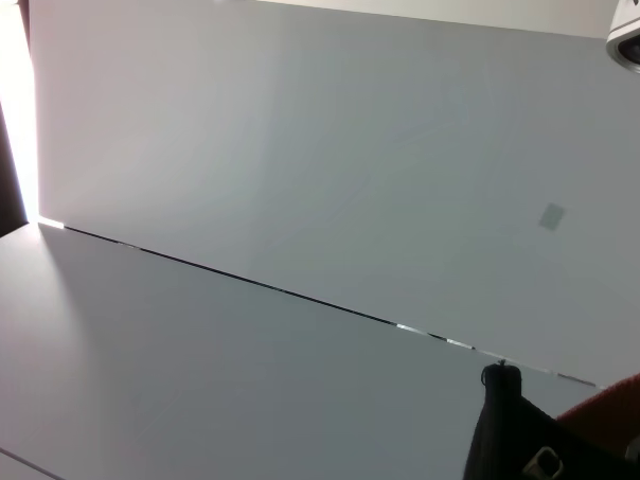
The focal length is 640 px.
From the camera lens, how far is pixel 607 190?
68.3 cm

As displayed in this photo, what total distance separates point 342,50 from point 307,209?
0.672 feet

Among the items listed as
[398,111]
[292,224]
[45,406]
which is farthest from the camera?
[292,224]

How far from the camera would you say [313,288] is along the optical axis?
0.88 metres

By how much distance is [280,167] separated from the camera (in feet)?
2.71

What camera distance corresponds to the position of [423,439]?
2.218ft

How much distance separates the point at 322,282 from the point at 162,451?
325 millimetres

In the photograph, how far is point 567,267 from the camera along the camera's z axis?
0.73 metres

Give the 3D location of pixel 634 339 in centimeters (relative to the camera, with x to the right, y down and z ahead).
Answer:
(34.9, 11.1, 72.6)

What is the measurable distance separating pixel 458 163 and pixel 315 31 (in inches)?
8.80

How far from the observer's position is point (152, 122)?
878mm

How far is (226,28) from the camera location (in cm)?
78.6

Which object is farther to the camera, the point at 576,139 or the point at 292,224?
the point at 292,224

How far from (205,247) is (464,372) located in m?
0.40

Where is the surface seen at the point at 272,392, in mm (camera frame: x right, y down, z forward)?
(-52, 168, 708)

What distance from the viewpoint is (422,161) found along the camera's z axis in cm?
75.0

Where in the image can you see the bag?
[515,448]

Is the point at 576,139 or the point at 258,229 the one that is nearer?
the point at 576,139
